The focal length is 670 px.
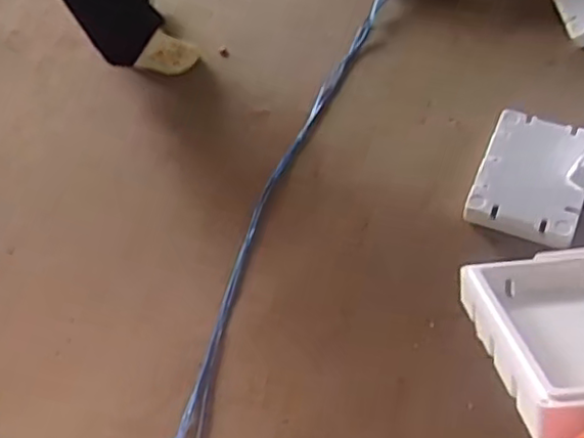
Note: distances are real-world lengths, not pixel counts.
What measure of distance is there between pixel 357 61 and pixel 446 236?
1.947 ft

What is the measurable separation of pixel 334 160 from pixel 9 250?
0.867 meters

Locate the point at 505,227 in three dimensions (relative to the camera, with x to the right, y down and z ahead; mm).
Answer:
(500, 20, 1549)

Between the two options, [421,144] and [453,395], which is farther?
[421,144]

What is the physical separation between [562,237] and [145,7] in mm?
1259

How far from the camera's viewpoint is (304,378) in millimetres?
1394

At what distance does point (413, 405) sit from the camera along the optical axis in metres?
1.378

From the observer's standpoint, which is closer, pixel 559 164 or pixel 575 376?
pixel 575 376

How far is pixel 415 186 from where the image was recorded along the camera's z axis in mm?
1712

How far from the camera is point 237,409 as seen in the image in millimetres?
1393

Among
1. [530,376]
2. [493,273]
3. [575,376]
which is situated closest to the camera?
[530,376]

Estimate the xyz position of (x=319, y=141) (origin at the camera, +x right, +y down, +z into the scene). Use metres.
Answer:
(0.072, -0.201, 1.745)

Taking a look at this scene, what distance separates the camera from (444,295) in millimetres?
1510

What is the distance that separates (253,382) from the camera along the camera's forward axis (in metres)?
1.409

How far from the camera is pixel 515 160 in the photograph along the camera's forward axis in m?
1.618

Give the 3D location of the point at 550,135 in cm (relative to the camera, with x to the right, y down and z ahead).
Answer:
(64.7, -20.8, 165.0)

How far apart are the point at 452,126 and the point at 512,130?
0.204 meters

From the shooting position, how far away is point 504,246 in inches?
62.53

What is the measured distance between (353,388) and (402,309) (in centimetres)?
21.2

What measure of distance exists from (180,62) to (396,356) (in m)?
1.133

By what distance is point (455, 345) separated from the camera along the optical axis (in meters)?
1.405

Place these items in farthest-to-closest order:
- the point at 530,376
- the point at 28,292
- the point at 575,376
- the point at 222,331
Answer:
1. the point at 28,292
2. the point at 222,331
3. the point at 575,376
4. the point at 530,376

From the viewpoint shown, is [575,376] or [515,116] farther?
[515,116]
